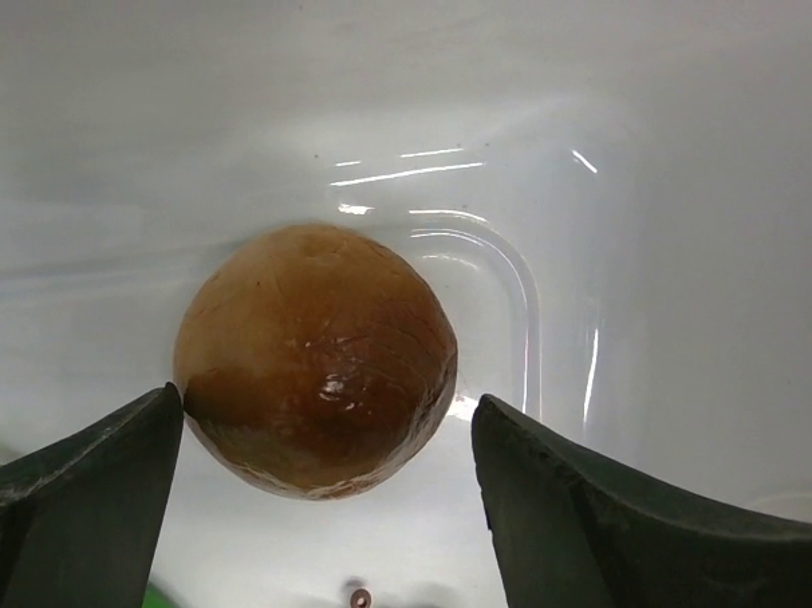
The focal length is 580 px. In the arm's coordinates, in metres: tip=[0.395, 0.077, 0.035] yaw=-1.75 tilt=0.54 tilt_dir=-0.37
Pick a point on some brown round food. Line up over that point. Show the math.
Brown round food: at (318, 348)
Where the gripper would land: (322, 399)
Error right in the image ~ -0.002 m
Error up in the image ~ 0.023 m
Image right, in the arm's axes = (cos(yaw), sin(yaw)) = (cos(-1.75), sin(-1.75)) = (-0.178, -0.984)
Image up, in the arm's axes = (-sin(yaw), cos(yaw)) = (0.984, -0.178)
Move = error right * image right + error up * image up = -0.002 * (-0.178, -0.984) + 0.023 * (0.984, -0.178) = (0.023, -0.002) m
Goal = tip + move = (0.395, 0.077) + (0.023, -0.002) = (0.418, 0.075) m
Distance to move = sqrt(0.023**2 + (-0.002)**2) = 0.023 m
Already lined up (within 0.02 m)? 0.023 >= 0.02, so no
